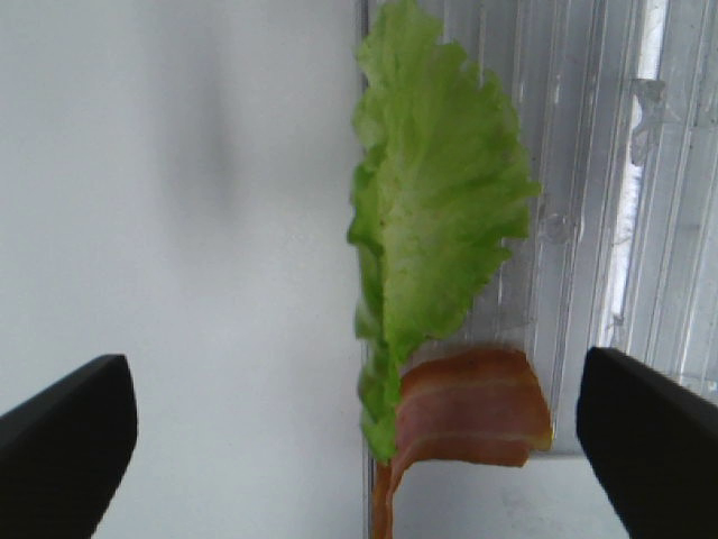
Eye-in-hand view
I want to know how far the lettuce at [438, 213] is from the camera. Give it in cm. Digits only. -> 17.5
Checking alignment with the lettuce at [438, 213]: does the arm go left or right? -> right
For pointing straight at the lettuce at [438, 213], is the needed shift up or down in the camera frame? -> up
